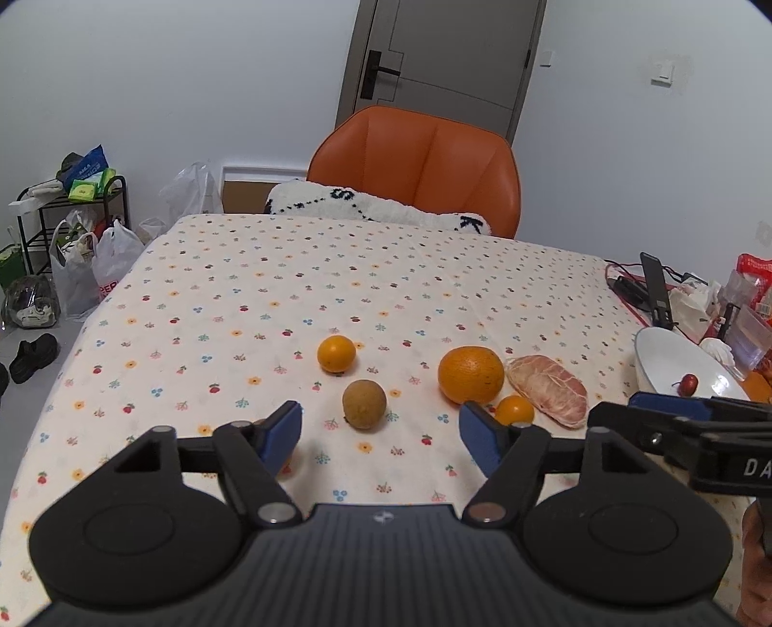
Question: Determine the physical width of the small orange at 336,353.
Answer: Maybe 1.0 inches.

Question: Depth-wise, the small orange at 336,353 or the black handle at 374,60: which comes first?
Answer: It's the small orange.

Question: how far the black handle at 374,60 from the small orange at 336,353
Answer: They're about 61.8 inches apart.

